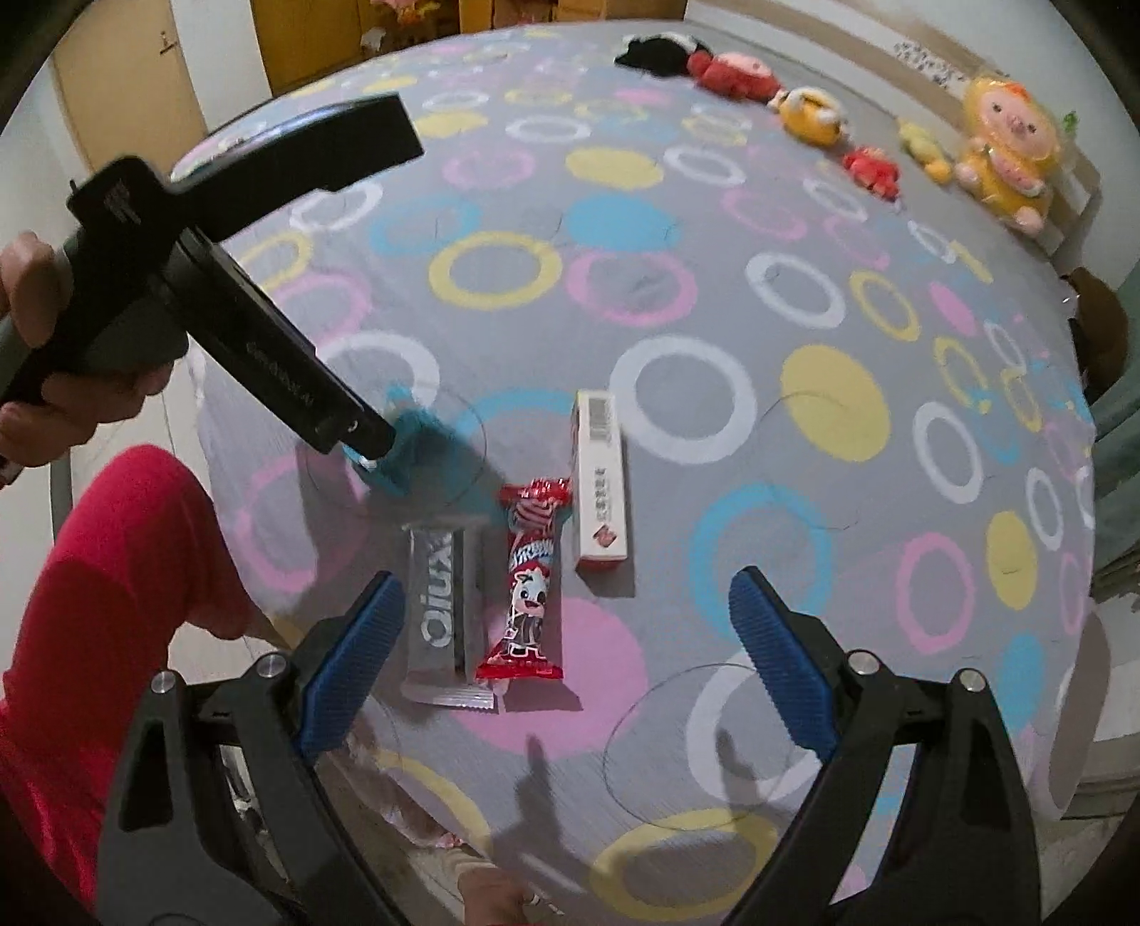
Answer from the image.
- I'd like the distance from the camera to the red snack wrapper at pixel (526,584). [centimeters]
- about 20.2 cm
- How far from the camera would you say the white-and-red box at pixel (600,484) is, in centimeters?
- about 23.0 cm
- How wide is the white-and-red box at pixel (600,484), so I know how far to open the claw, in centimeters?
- about 2.7 cm
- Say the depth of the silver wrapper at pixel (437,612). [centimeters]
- about 20.9 cm
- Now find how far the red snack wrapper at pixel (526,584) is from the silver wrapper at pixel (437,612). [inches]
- about 2.0 in
